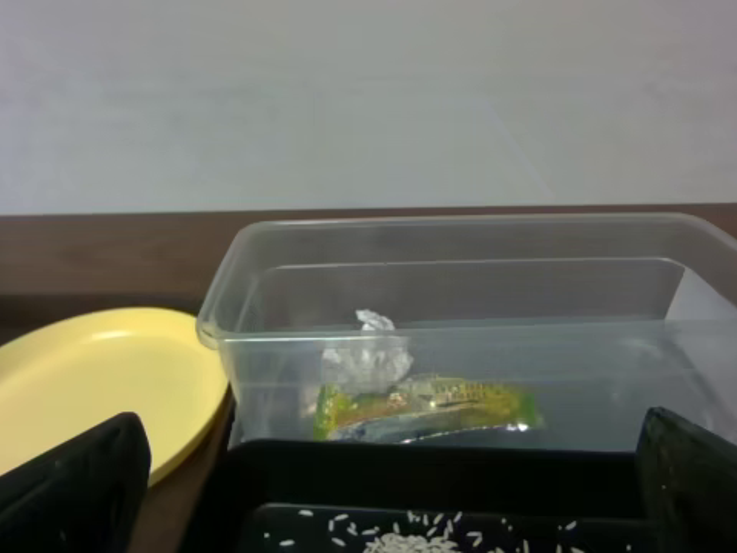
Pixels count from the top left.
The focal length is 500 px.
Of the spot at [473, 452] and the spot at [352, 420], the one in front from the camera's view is the spot at [473, 452].
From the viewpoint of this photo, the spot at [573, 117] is 56cm away.
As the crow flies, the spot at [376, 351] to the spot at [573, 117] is 45cm.
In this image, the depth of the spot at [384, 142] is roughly 58cm.
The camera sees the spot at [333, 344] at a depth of 25cm.
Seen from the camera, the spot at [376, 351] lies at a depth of 25cm.
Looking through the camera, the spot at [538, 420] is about 28cm away.
